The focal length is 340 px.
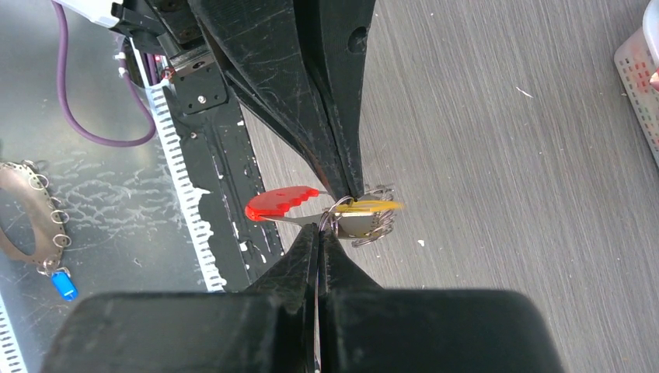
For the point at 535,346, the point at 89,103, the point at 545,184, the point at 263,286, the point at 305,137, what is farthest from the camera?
the point at 89,103

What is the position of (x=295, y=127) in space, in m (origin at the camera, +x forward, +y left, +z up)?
(0.120, 0.011, 0.022)

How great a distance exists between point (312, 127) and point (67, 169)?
542mm

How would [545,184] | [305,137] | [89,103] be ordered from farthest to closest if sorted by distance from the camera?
[89,103] → [545,184] → [305,137]

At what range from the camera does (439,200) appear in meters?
0.462

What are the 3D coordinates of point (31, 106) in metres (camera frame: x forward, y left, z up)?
(0.501, 0.444, 0.127)

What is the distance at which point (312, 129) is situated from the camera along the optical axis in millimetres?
123

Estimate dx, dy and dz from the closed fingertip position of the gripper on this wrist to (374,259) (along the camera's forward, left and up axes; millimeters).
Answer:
(327, -73, -80)

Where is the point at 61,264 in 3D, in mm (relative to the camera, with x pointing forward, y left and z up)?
(516, 410, -115)

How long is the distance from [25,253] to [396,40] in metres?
0.644

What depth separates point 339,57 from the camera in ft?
0.353

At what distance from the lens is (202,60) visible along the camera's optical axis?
1.441 feet

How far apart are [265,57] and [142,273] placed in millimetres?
514

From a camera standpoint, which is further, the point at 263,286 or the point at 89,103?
the point at 89,103

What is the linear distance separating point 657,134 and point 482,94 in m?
0.203

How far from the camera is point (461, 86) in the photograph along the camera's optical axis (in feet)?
1.469

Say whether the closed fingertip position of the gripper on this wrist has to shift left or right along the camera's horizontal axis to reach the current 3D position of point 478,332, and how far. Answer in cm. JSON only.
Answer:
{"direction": "right", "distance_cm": 1.7}

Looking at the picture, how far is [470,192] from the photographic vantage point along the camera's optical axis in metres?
0.458

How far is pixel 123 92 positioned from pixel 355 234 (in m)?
0.475

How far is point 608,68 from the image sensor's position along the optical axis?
43.0 centimetres

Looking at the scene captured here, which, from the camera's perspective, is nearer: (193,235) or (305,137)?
(305,137)

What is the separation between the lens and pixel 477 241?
0.462m

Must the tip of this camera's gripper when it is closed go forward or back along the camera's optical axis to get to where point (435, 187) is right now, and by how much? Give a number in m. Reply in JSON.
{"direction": "forward", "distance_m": 0.312}

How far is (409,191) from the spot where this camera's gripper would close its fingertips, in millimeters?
337

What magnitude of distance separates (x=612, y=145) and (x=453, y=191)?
0.213 m

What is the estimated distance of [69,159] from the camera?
50.2 centimetres

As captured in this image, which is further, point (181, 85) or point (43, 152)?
point (43, 152)
